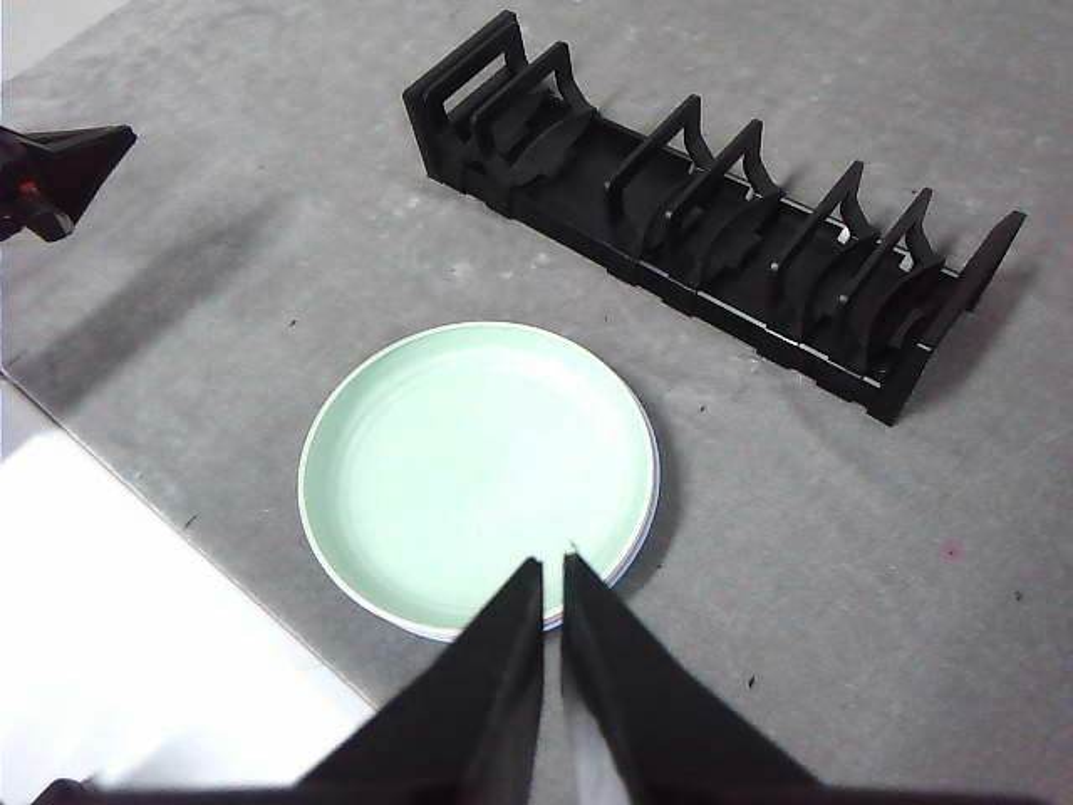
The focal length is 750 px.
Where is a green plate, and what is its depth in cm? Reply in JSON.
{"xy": [478, 472], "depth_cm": 46.3}
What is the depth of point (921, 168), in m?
0.559
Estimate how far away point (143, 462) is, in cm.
50.5
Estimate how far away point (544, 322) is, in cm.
52.8
